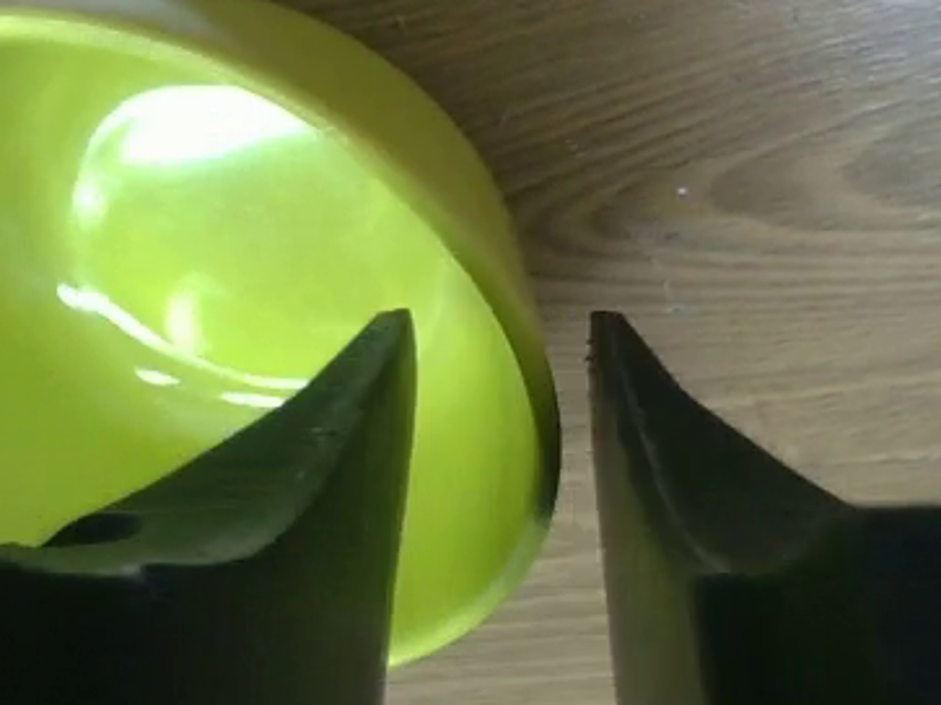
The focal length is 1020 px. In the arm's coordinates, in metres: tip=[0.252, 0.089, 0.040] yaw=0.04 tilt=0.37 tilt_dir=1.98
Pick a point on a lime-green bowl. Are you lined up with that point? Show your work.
Lime-green bowl: pixel (45, 229)
Where the gripper would land: (527, 238)
Error right in the picture ≈ -0.079 m
Error up in the picture ≈ 0.005 m
Picture right, in the arm's axes = (cos(yaw), sin(yaw)) = (cos(0.04), sin(0.04)) = (0.999, 0.040)
Picture up, in the arm's axes = (-sin(yaw), cos(yaw)) = (-0.040, 0.999)
Move = error right * picture right + error up * picture up = -0.079 * (0.999, 0.040) + 0.005 * (-0.040, 0.999) = (-0.079, 0.002) m
Goal = tip + move = (0.252, 0.089) + (-0.079, 0.002) = (0.173, 0.091) m
Length of the move = sqrt((-0.079)^2 + 0.002^2) = 0.079 m
Lined up (within 0.02 m)? 0.079 >= 0.02, so no
